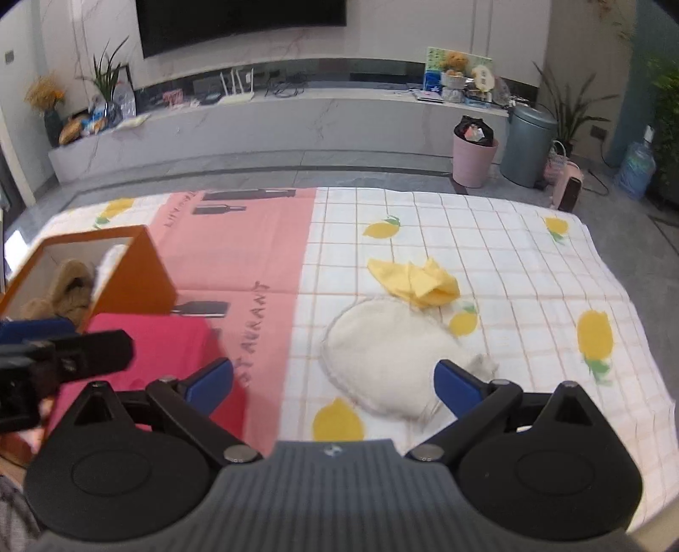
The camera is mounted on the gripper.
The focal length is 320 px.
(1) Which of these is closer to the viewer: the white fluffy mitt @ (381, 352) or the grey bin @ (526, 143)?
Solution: The white fluffy mitt.
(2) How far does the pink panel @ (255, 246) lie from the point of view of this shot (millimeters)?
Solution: 435 mm.
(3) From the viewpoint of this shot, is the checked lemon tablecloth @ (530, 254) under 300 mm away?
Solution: No.
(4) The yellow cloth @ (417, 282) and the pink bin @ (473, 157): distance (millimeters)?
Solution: 1113 mm.
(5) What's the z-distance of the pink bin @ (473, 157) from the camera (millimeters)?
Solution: 1188 mm.
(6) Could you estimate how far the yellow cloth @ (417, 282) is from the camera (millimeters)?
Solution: 350 mm.
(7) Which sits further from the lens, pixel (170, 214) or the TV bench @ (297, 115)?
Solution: The TV bench @ (297, 115).
